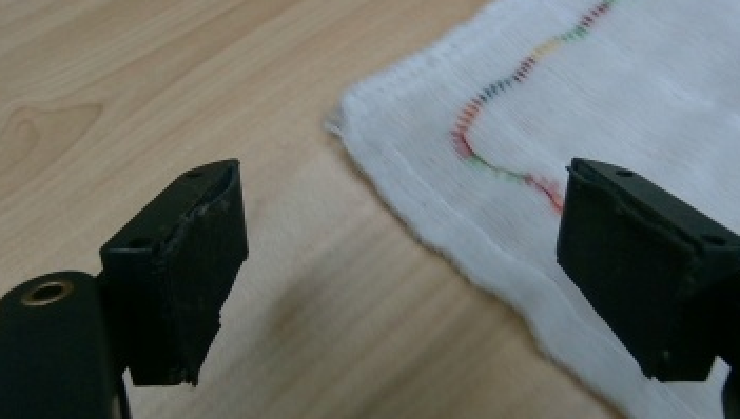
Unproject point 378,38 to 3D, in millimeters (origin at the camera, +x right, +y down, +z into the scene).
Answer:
(3, -58, 154)

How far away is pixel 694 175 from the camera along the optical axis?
0.131 meters

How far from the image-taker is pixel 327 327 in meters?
0.114

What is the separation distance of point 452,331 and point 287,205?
55 mm

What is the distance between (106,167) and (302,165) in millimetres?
57

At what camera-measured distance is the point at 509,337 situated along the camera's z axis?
0.113 metres

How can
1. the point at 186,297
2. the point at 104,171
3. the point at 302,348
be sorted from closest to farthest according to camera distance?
the point at 186,297, the point at 302,348, the point at 104,171

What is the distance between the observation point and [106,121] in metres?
0.140

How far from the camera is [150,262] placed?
0.066 m

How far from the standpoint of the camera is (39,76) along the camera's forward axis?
0.482ft

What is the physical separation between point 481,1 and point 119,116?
12.8 cm

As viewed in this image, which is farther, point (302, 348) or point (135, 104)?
point (135, 104)

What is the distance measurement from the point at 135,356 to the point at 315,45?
4.49 inches

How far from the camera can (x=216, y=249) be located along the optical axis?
0.084 meters

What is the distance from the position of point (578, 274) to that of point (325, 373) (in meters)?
0.062

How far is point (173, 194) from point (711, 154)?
0.484ft

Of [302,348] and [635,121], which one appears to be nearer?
[302,348]

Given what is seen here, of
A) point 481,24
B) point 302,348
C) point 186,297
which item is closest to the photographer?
point 186,297

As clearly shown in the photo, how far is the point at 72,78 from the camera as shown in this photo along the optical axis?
0.147m

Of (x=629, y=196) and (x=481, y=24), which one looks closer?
(x=629, y=196)

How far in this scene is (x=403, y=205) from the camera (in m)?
0.128

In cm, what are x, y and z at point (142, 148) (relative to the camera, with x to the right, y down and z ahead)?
(-6.8, -1.8, 13.6)

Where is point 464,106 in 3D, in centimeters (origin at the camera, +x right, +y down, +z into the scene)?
(3.0, -3.2, 14.2)
